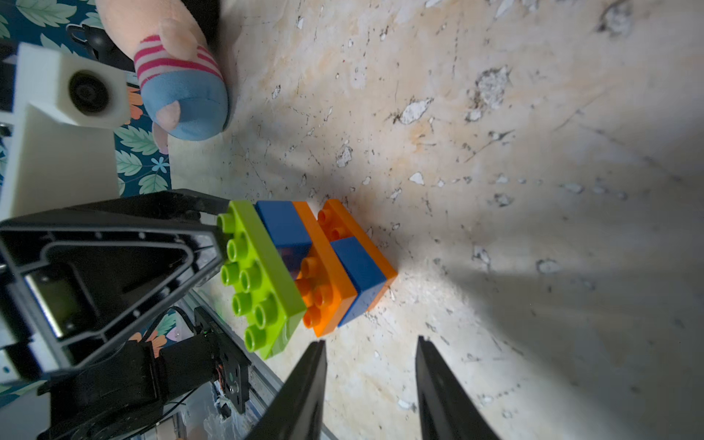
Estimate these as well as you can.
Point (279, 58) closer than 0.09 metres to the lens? no
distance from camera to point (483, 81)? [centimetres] around 10.0 centimetres
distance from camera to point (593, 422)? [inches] around 3.4 inches
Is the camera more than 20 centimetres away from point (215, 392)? yes
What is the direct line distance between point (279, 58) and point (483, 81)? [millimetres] around 159 millimetres
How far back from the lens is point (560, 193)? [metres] around 0.087 metres
